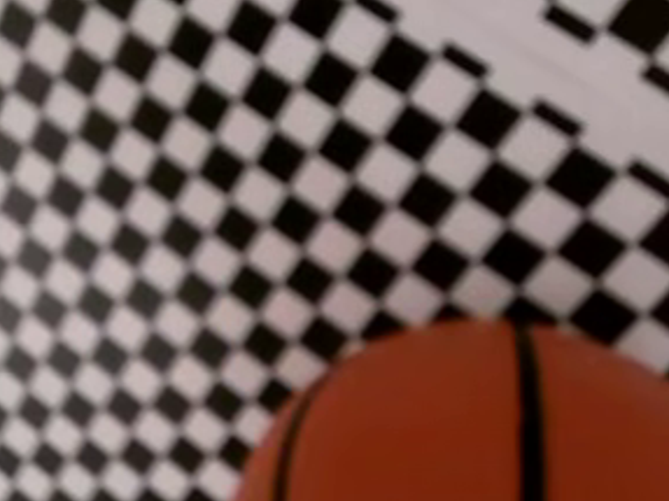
1. What's the camera depth reading for point (x=656, y=189)?
10.5 centimeters
2. which is nearer, point (x=469, y=327) or point (x=441, y=213)
Point (x=469, y=327)
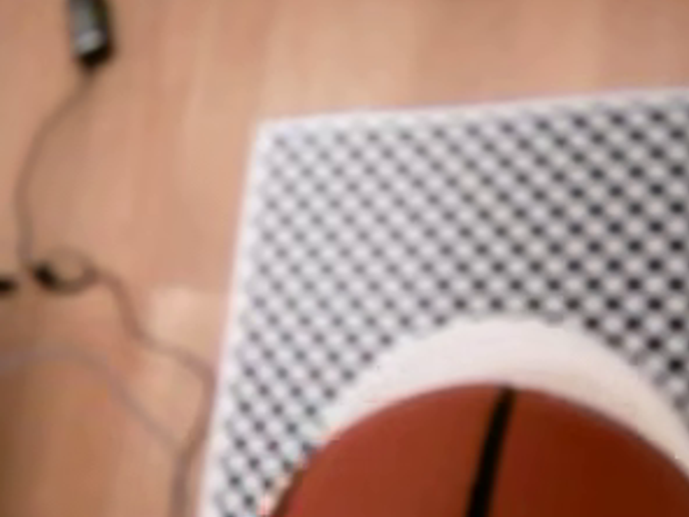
3. What's the camera depth reading for the cup near (x=517, y=355)?
17.5 centimeters
4. which is nearer, point (x=271, y=324) or point (x=98, y=196)
Point (x=271, y=324)
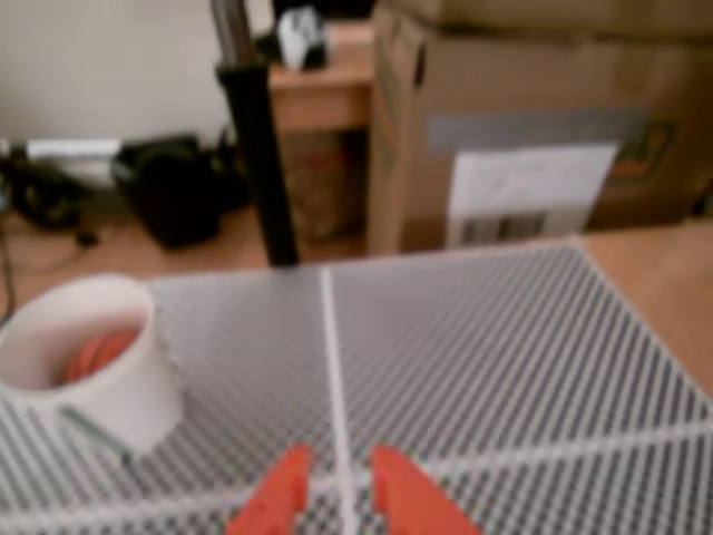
5. What's the camera depth reading for the large cardboard box near (x=535, y=123)?
45.9 centimeters
6. which is nearer, point (x=624, y=503) or point (x=492, y=35)
Point (x=624, y=503)
